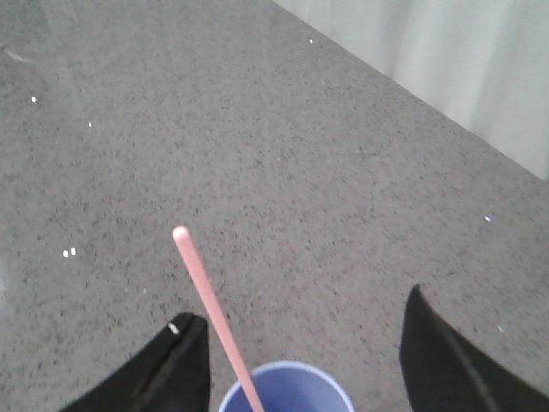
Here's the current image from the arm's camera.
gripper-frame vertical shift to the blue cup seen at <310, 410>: down by 6in
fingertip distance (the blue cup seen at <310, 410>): 8in
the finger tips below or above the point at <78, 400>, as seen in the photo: above
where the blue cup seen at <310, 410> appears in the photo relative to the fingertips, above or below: below
